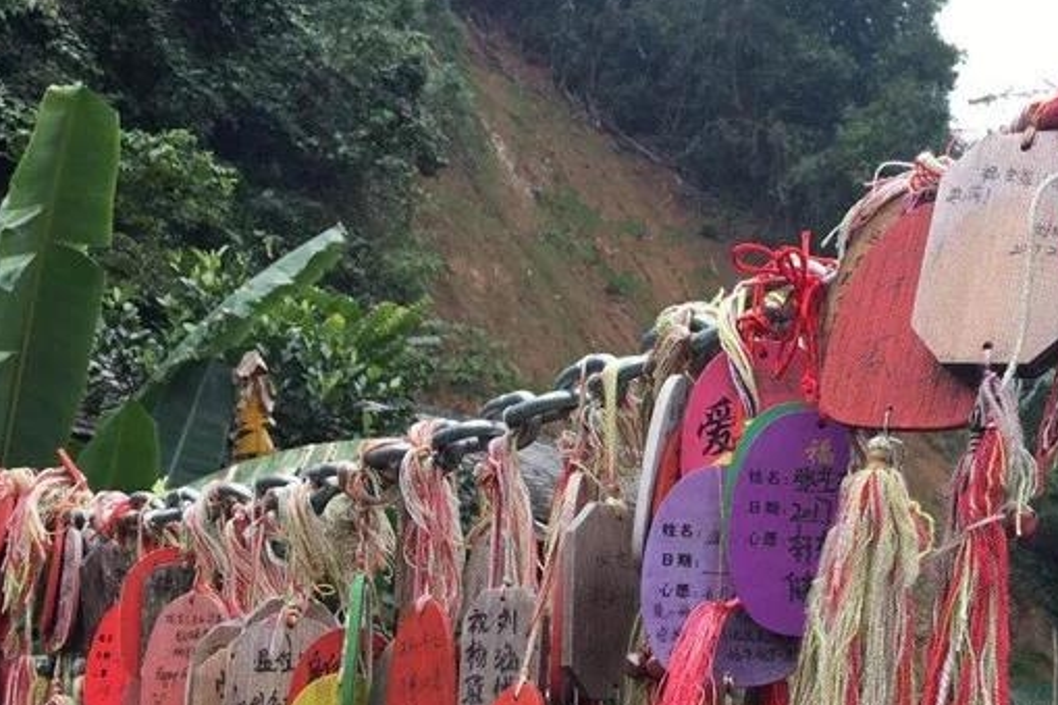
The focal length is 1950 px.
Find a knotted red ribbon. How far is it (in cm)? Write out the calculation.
Pixel: (797, 308)
Opposite edges: (774, 248), (811, 402)
Span in pixels = √((811 - 774)² + (402 - 248)²) = 158 px
True span ≈ 6.9 cm
Distance = focal length · true span / span in pixels = 1950 · 6.9 / 158 = 85.2 cm
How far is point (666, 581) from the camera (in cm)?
83.6
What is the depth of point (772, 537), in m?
0.812
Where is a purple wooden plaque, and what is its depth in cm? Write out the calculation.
Pixel: (782, 512)
Opposite edges: (765, 627), (799, 406)
Span in pixels = √((799 - 765)² + (627 - 406)²) = 224 px
True span ≈ 9.3 cm
Distance = focal length · true span / span in pixels = 1950 · 9.3 / 224 = 81.0 cm
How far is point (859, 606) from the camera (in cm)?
71.6
